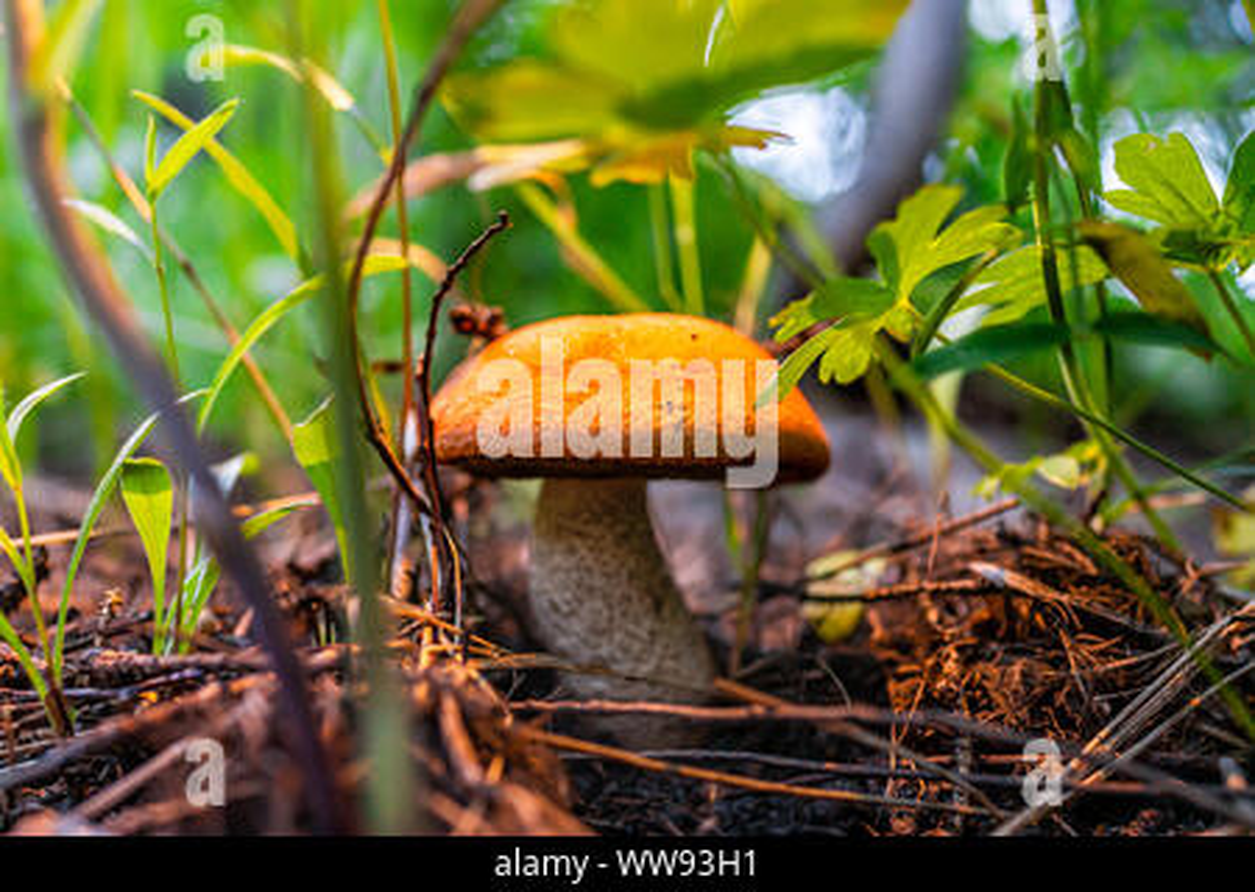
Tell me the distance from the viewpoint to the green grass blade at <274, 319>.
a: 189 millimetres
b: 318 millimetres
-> a
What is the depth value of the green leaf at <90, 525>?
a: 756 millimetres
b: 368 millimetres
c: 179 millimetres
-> c
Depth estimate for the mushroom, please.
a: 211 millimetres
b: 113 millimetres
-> a
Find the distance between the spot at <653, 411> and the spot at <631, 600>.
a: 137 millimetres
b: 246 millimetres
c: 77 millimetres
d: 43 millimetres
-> c
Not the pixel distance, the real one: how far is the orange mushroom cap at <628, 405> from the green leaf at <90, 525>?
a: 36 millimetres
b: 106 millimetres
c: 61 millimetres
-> b
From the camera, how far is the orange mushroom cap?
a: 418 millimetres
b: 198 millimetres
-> b
